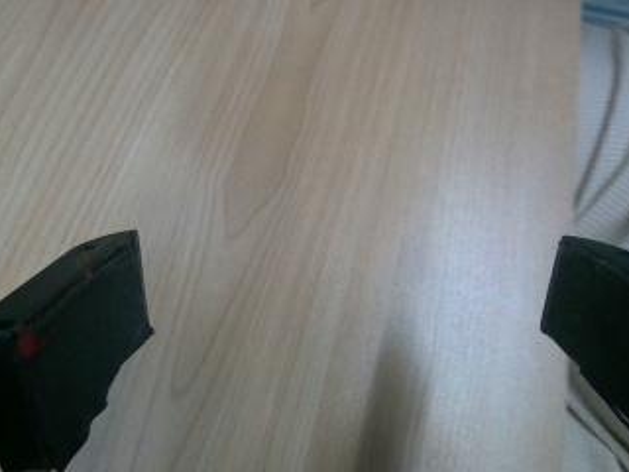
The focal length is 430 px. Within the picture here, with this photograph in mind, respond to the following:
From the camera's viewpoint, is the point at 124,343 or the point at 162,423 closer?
the point at 124,343

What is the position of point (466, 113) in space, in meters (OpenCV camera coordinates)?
(0.066, -0.053, 0.187)

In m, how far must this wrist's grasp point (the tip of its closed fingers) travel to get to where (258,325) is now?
0.05

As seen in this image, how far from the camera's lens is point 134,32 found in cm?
20.5

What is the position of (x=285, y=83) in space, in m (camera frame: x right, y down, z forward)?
(-0.013, -0.069, 0.193)

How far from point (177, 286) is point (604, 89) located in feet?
0.83

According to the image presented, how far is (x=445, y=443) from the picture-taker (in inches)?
5.36

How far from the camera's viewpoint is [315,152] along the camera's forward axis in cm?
17.8

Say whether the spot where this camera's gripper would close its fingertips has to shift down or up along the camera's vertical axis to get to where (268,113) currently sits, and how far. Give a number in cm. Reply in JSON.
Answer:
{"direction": "up", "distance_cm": 6.1}

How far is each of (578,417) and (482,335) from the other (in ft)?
0.17

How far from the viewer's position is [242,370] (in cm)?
14.4

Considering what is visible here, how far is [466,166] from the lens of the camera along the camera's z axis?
17.6 centimetres

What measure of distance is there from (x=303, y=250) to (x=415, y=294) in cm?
4.4

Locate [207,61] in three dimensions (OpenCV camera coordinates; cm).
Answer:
(-5.0, -8.1, 19.8)

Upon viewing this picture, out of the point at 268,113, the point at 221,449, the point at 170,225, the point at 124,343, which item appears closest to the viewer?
the point at 124,343

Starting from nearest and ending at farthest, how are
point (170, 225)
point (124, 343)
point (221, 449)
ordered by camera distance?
point (124, 343), point (221, 449), point (170, 225)

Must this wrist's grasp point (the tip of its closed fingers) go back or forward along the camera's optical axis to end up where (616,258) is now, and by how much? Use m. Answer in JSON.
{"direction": "back", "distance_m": 0.037}

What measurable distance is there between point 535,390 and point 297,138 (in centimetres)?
12.9

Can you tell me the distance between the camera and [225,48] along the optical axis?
0.20m

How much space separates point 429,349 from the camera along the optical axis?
5.81 inches

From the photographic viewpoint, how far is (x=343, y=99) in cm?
18.9

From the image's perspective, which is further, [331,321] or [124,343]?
[331,321]

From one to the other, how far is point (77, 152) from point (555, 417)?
8.10 inches

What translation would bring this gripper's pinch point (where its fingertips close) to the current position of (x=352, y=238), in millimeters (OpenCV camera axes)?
(8, -6, 50)

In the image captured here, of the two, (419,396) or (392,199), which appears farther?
(392,199)

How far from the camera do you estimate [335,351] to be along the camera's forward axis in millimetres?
147

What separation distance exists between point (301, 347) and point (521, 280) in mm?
84
